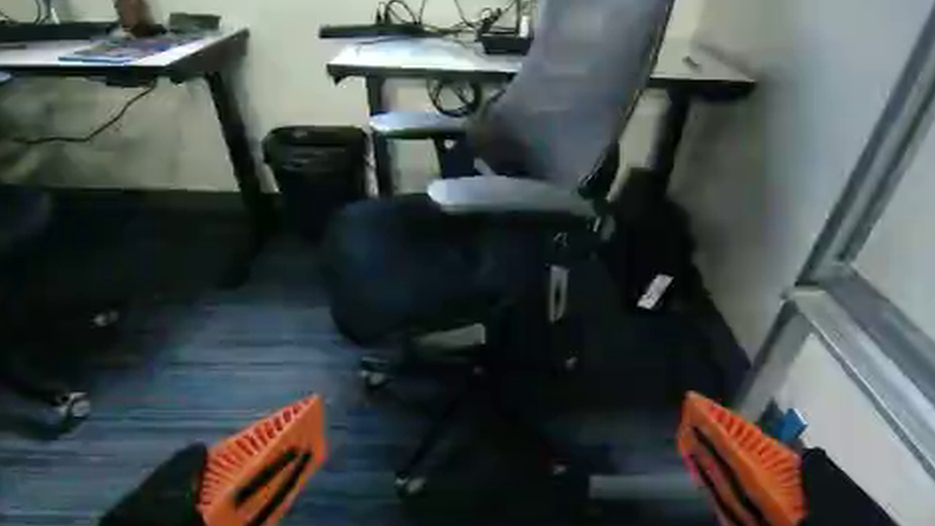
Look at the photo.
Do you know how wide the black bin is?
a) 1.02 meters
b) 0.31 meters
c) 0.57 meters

b) 0.31 meters

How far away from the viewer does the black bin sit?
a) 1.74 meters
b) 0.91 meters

a) 1.74 meters

